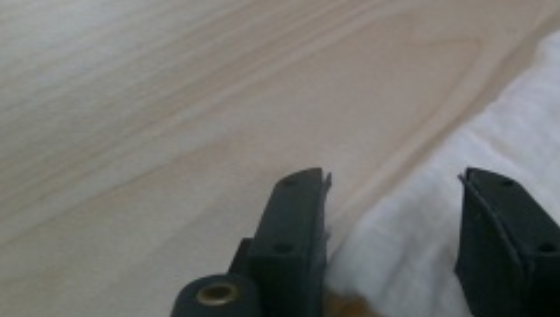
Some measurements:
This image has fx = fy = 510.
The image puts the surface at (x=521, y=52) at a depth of 157 mm.
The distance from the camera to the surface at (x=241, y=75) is 140 mm.
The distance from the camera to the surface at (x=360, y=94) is 140 mm.
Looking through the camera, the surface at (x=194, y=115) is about 131 mm away.
